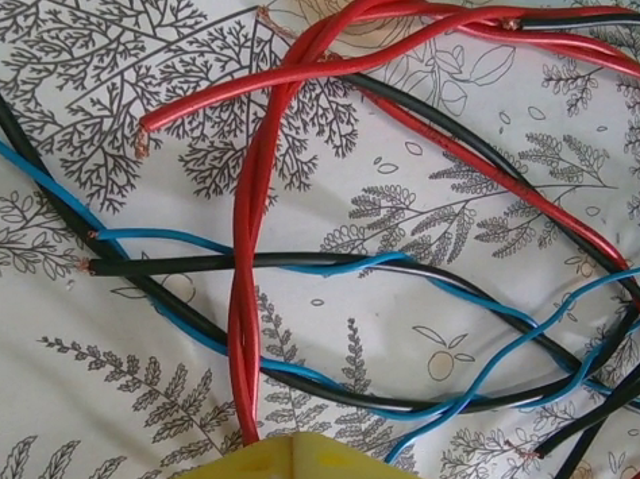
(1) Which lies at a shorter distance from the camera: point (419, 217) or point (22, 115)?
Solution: point (22, 115)
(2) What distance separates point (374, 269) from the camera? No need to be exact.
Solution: around 133 millimeters
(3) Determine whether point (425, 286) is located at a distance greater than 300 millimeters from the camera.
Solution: no
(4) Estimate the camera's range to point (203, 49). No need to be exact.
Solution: around 117 millimeters
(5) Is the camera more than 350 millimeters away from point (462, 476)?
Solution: no
